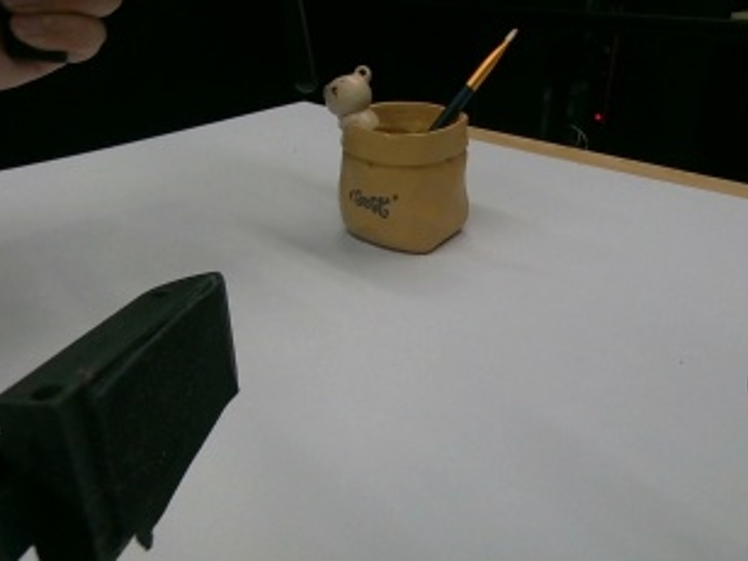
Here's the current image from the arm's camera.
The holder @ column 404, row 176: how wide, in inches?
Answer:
3.0 in
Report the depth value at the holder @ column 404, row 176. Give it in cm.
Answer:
30.5 cm
